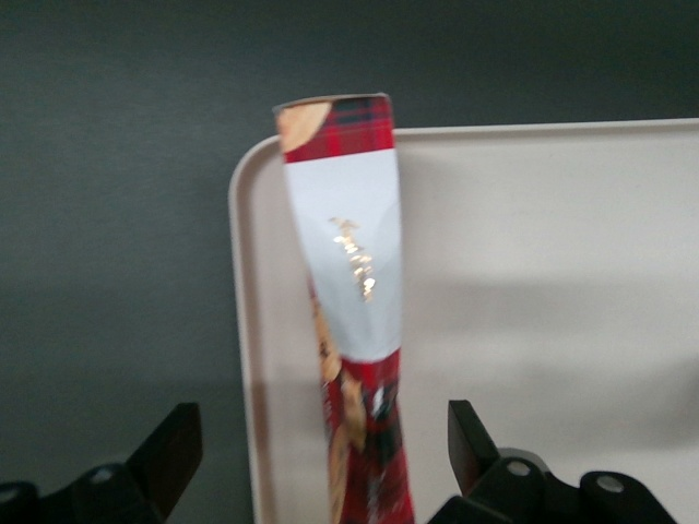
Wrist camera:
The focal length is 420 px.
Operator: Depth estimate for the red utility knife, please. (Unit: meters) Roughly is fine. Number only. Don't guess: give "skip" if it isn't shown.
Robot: skip
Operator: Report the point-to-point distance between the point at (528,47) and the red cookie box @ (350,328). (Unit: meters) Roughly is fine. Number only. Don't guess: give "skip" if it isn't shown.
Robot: 0.20
